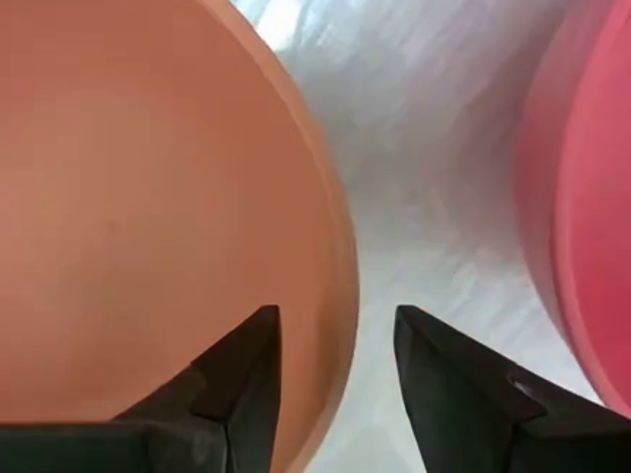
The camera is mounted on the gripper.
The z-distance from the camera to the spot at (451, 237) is 164 millimeters.
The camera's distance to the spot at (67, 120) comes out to 138 millimeters.
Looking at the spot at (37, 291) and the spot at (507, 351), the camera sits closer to the spot at (37, 291).
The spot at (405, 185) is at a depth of 159 millimeters.
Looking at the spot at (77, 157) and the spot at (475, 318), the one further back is the spot at (475, 318).
